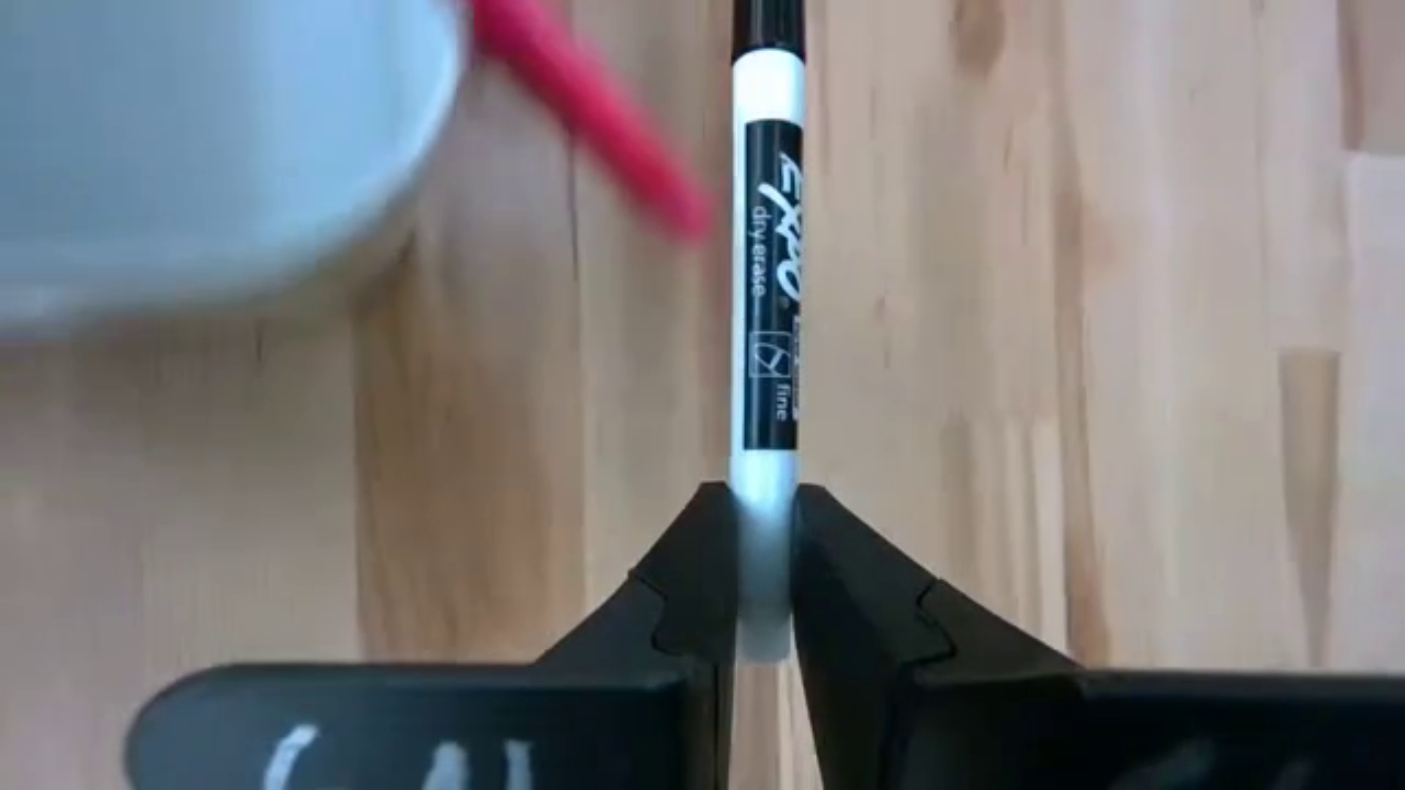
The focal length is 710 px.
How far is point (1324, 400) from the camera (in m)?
0.235
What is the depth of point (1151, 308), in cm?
20.9
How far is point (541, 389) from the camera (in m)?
0.147
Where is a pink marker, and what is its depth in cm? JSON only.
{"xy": [587, 115], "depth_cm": 14.6}
